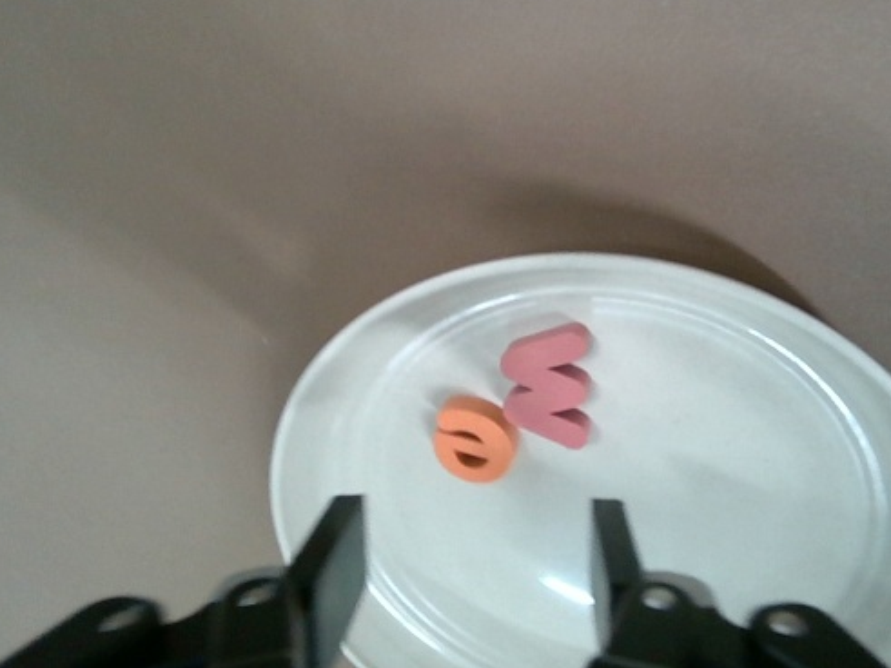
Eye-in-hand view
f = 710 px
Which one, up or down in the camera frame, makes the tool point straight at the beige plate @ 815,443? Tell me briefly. It has to go up to point at the beige plate @ 815,443.
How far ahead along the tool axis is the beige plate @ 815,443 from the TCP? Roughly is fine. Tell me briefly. 25 millimeters.
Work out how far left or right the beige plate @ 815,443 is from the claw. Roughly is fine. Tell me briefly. Best guess: 88 millimeters to the right.
